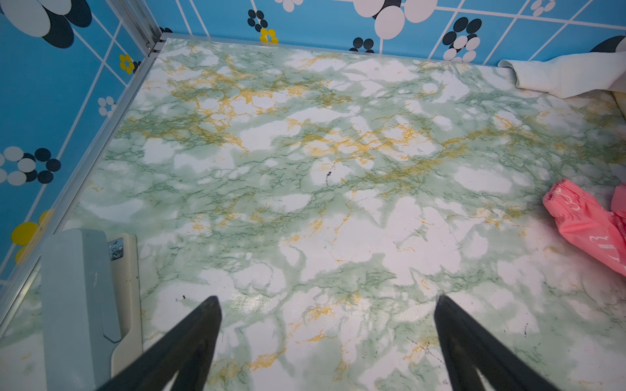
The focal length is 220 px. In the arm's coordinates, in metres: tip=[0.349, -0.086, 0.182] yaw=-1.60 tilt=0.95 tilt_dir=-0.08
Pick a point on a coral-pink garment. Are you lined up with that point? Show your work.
Coral-pink garment: at (577, 202)
Going straight down, the gripper lands at: (312, 307)
Error right in the image ≈ 0.335 m
Error up in the image ≈ 0.106 m
Image right, in the arm's axes = (cos(yaw), sin(yaw)) = (cos(-1.60), sin(-1.60)) = (-0.029, -1.000)
Image up, in the arm's axes = (-sin(yaw), cos(yaw)) = (1.000, -0.029)
Move = error right × image right + error up × image up = 0.335 × (-0.029, -1.000) + 0.106 × (1.000, -0.029) = (0.096, -0.338) m
New position = tip + move = (0.349, -0.086) + (0.096, -0.338) = (0.445, -0.424) m
Length of the move = √(0.096² + (-0.338)²) = 0.351 m
Lined up (within 0.02 m)? 0.351 ≥ 0.02, so no
